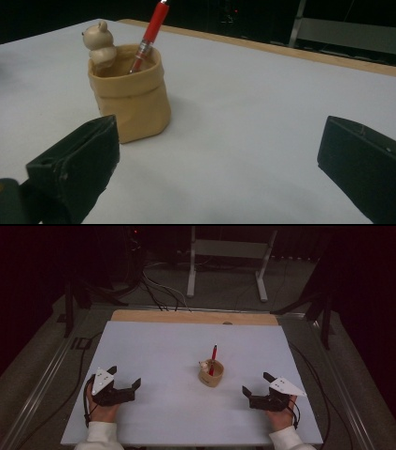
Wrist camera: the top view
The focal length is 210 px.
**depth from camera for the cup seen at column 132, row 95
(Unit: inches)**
6.9

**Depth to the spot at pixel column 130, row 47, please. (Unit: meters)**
0.218

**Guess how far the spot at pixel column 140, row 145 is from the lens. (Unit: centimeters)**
20.9

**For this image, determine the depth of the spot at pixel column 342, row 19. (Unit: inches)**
55.4

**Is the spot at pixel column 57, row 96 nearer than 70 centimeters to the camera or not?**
yes

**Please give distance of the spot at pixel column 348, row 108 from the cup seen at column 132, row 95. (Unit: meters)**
0.255

